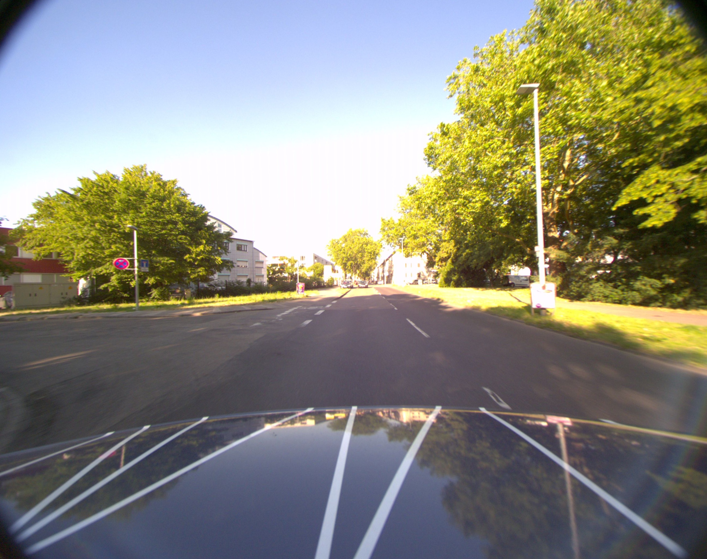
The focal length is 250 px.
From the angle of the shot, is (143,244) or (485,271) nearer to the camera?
(143,244)

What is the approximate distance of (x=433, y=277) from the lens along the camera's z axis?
2786 inches

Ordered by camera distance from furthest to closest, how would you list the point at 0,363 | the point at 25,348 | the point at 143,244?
the point at 143,244
the point at 25,348
the point at 0,363

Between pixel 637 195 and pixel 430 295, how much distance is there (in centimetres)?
1431

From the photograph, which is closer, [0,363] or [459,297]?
[0,363]

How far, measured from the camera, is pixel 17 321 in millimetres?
11688

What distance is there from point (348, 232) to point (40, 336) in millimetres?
63248

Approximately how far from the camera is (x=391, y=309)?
13119 mm

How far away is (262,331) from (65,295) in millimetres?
21681

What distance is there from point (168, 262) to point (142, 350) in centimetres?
1510

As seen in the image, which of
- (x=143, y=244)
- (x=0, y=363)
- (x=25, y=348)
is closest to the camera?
(x=0, y=363)

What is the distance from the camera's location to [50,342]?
7704mm

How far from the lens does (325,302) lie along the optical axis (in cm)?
1824

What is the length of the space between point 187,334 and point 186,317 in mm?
4478

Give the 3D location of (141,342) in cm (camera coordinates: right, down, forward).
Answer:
(-639, 181, 744)

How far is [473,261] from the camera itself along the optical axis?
28298 millimetres

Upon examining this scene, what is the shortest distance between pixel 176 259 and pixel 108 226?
5.34 m

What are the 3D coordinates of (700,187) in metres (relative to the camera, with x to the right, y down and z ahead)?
(10.10, -2.77, 7.27)

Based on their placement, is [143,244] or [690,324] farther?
[143,244]

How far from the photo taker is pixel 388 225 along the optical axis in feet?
153

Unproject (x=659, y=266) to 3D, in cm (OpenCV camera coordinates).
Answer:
(1269, -65, 1036)

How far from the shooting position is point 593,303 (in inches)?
521

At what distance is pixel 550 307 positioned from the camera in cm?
841
